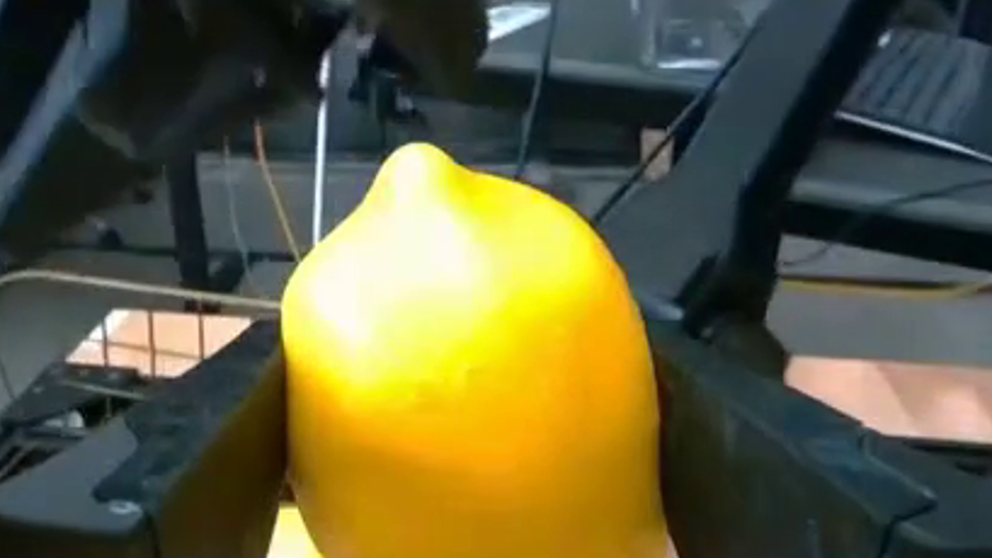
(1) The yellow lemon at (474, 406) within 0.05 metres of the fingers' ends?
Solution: yes
